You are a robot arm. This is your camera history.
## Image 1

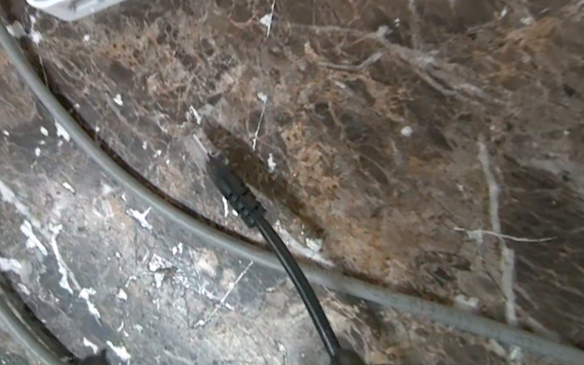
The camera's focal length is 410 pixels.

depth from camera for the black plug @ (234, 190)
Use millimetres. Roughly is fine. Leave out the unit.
168
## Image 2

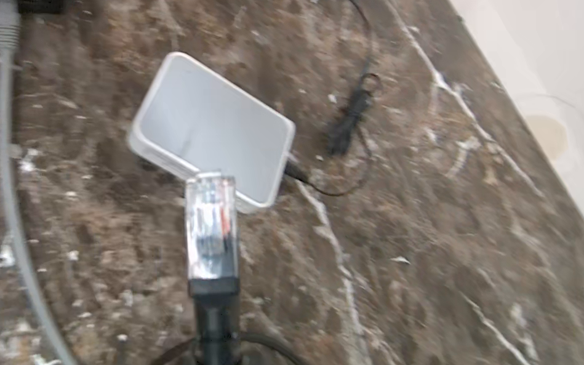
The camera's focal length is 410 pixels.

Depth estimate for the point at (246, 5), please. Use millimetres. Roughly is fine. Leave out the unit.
339
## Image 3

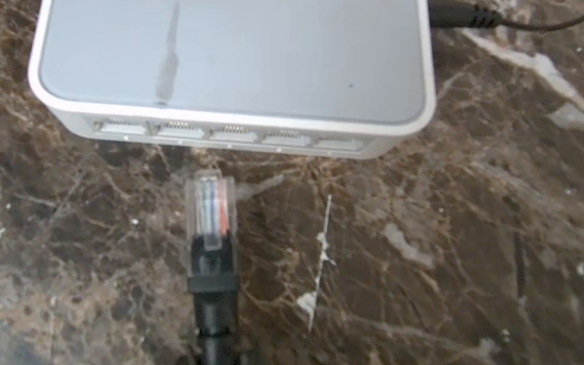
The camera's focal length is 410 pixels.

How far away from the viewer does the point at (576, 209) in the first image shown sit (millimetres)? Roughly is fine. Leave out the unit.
178
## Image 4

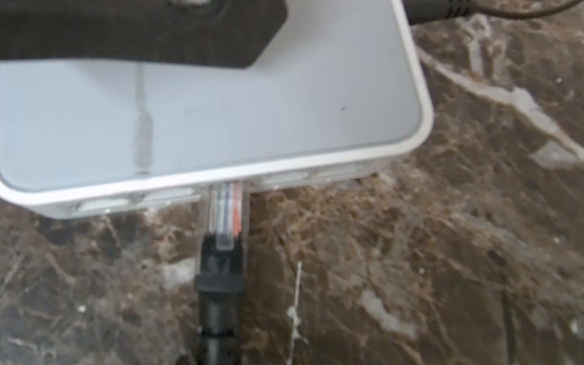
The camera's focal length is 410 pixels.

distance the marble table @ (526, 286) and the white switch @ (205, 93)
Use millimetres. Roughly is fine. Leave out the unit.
98
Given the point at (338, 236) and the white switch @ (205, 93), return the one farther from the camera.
point at (338, 236)
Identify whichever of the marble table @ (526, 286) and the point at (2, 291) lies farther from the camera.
marble table @ (526, 286)
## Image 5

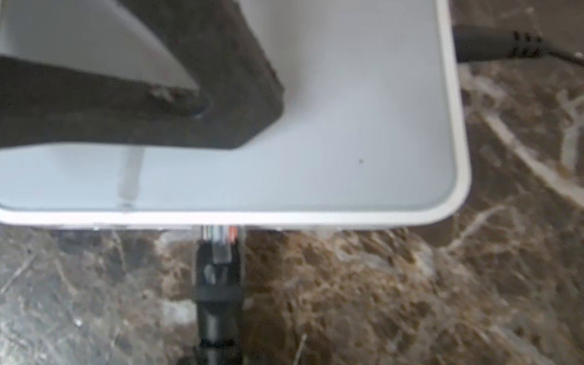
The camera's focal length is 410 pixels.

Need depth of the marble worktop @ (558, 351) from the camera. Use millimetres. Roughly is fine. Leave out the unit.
115
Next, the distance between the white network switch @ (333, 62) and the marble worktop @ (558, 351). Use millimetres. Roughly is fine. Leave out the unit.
84
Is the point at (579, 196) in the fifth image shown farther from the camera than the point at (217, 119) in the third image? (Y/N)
Y
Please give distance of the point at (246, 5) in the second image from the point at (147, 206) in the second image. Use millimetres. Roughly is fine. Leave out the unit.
184
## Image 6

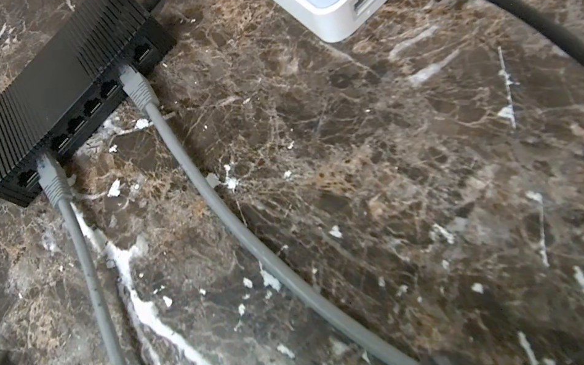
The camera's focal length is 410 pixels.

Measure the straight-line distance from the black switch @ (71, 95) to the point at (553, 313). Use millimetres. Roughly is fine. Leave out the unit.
241
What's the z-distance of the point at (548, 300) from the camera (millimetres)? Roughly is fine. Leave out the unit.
154
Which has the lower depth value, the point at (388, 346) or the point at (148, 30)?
point at (388, 346)
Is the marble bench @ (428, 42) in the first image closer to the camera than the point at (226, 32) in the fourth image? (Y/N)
N
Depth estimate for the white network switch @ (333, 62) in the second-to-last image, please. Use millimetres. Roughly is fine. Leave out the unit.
92
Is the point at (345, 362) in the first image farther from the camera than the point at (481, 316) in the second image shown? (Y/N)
N
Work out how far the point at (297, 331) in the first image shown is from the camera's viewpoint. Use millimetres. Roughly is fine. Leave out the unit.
190
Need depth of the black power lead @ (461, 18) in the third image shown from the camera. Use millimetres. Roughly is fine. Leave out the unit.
141
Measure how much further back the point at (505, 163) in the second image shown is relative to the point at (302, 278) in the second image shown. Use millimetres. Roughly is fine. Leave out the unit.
173
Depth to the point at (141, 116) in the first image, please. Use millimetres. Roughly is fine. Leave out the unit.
186
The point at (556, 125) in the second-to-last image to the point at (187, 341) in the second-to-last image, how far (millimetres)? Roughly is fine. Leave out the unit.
109
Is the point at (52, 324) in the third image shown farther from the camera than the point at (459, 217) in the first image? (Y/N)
N
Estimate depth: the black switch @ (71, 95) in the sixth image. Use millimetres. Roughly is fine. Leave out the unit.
226
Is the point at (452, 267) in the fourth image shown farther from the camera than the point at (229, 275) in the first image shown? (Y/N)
N
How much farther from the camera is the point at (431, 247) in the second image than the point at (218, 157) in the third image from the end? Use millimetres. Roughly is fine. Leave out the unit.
298
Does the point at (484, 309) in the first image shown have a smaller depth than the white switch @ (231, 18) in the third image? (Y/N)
N
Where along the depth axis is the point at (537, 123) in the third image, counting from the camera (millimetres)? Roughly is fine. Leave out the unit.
143
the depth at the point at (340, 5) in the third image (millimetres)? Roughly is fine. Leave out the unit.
112
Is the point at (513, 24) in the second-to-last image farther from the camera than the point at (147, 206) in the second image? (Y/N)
N
